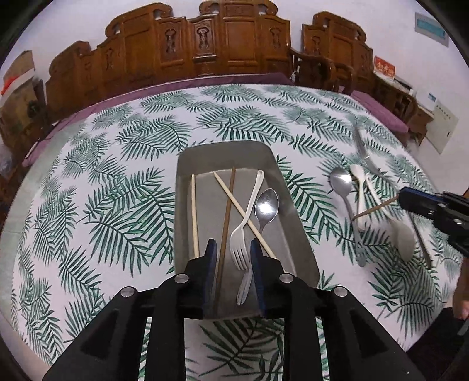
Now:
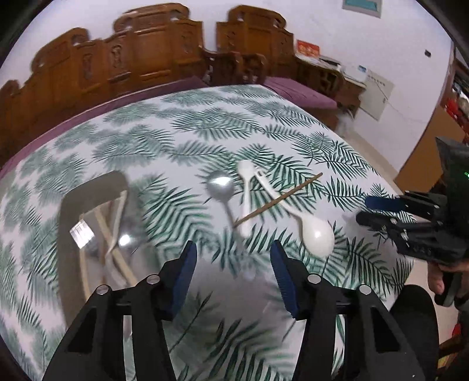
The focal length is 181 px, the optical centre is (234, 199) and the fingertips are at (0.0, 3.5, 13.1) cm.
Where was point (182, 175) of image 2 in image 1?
[305, 163]
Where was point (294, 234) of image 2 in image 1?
[390, 237]
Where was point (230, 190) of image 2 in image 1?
[350, 188]
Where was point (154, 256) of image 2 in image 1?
[287, 231]
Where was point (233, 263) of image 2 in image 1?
[351, 251]
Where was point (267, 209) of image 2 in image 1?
[373, 211]
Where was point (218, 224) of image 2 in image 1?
[340, 215]
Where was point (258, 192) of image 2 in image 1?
[366, 195]
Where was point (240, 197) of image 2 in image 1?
[355, 196]
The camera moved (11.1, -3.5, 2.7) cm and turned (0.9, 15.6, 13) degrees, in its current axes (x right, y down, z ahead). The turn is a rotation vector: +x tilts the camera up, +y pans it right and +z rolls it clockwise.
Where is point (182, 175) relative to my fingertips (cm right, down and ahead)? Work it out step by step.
In image 1: (305, 163)
Lens distortion: too large to triangulate
Depth by eye ≈ 29.0 cm
Right of the camera ≈ -8.6 cm
Down from the camera ≈ -4.0 cm
Offset = (right, down, depth) - fingertips = (-8.6, -4.0, 29.0) - (0.0, 3.5, 13.1) = (-8.6, -7.5, 15.9) cm
Is that point where the fingertips would close? no
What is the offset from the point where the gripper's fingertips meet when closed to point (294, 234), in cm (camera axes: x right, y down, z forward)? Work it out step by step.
In image 1: (390, 237)
Lens distortion: too large to triangulate
Depth by eye ≈ 23.7 cm
Right of the camera ≈ 8.3 cm
Down from the camera ≈ 4.9 cm
Offset = (right, down, depth) - fingertips = (8.3, 4.9, 23.7) - (0.0, 3.5, 13.1) = (8.3, 1.4, 10.6) cm
Is that point where the fingertips would close? no
